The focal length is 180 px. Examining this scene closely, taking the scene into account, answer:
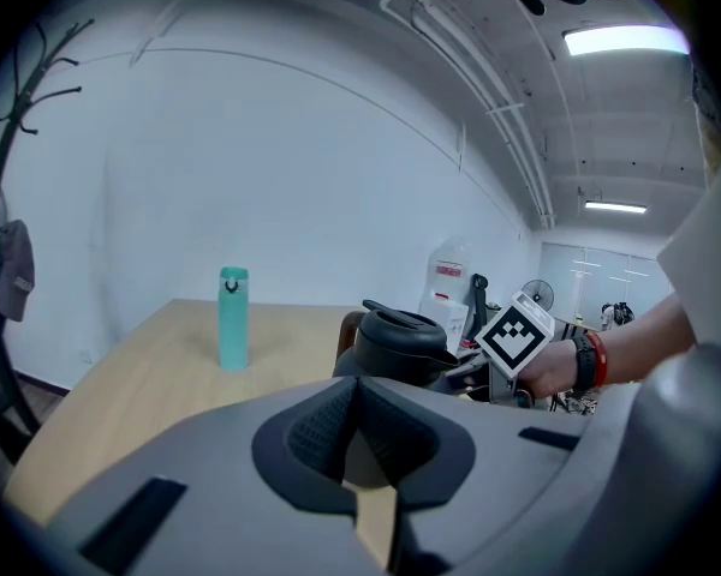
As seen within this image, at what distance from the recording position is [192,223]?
0.647 m

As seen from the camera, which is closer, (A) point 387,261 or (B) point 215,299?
(B) point 215,299

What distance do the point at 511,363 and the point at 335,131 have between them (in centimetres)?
132.4

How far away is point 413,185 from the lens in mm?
1291

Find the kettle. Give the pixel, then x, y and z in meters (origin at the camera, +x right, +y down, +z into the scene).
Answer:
(393, 345), at (0.030, 0.051, 0.158)

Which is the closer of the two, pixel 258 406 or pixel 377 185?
pixel 258 406

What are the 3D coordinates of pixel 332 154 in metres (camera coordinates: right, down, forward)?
(-0.165, -0.794, 0.935)

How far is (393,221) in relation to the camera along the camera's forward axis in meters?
1.245

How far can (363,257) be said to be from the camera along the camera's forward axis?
1165mm

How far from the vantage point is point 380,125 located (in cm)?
105.0

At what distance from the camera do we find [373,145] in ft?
3.461

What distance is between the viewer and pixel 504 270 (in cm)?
257.9

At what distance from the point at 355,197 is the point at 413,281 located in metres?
0.791

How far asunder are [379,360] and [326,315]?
0.753m

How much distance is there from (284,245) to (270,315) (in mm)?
378

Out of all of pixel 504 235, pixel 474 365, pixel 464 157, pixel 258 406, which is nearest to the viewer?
pixel 258 406

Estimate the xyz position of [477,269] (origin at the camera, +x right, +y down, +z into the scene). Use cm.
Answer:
(144.0, -23.0, 202.9)

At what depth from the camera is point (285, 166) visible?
823 mm
